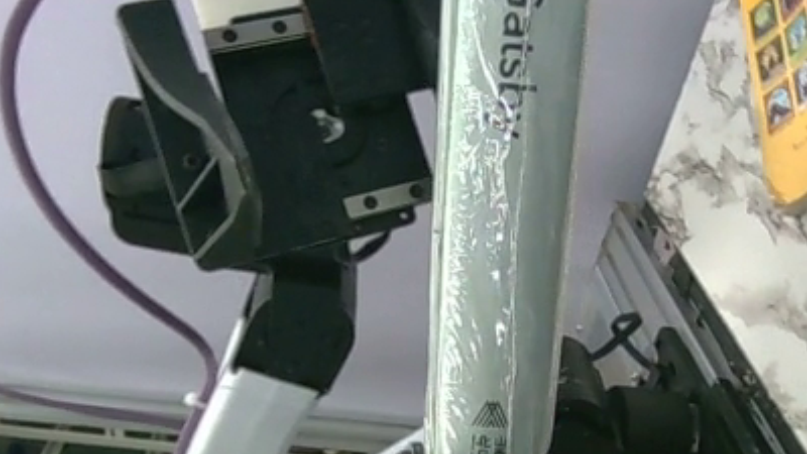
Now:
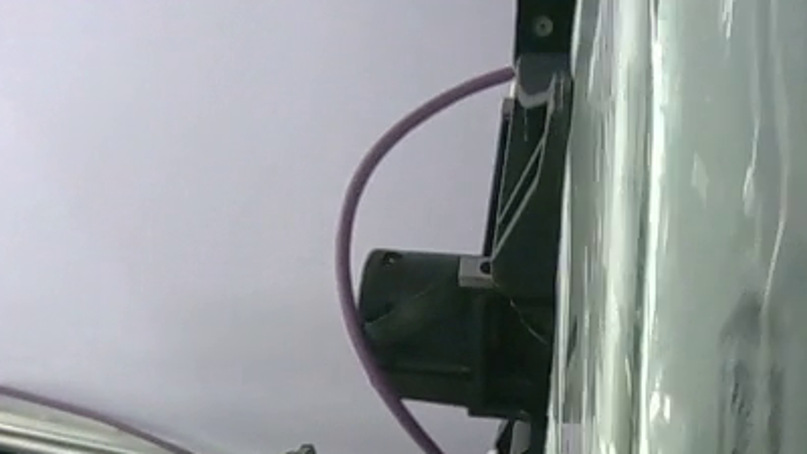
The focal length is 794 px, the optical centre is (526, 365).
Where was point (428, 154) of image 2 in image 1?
hidden
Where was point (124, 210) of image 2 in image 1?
out of view
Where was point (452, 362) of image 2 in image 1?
moved
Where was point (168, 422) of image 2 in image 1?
out of view
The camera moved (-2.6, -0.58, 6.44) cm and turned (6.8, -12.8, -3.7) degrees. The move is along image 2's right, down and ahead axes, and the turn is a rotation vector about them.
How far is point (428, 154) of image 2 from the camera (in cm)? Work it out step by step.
Match in image 1: hidden, so can't triangulate
Depth by eye ~ 63.1 cm
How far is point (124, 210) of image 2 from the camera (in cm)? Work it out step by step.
Match in image 1: out of view, so can't triangulate
Depth by eye ~ 68.2 cm
